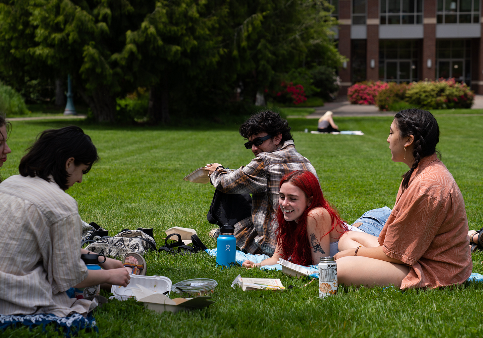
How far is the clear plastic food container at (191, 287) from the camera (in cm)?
344.3
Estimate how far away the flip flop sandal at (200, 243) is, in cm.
481.6
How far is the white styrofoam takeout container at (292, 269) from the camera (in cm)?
385.4
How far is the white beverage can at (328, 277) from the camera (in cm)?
339.8
